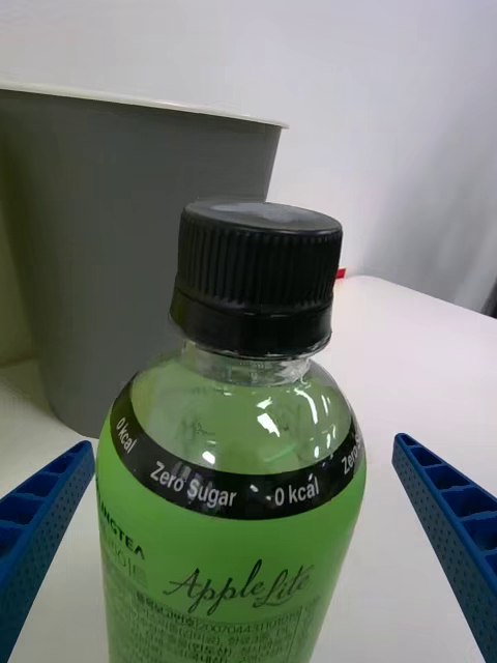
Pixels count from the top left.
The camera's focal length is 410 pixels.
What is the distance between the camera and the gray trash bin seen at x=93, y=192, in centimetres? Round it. 22
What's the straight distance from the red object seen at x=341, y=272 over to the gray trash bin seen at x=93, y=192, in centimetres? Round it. 56
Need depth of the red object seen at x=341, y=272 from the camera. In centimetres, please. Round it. 72
